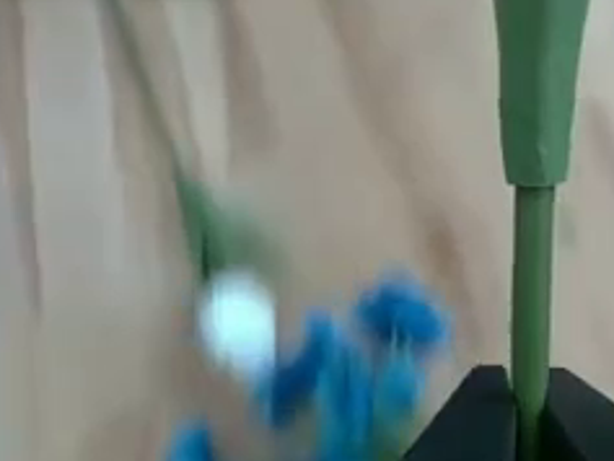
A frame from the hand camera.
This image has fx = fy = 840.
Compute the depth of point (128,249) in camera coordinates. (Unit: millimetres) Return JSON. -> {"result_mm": 437}
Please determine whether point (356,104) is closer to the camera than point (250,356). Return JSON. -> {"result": false}
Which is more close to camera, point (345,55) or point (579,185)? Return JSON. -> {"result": "point (579,185)"}
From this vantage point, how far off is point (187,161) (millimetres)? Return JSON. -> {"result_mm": 469}
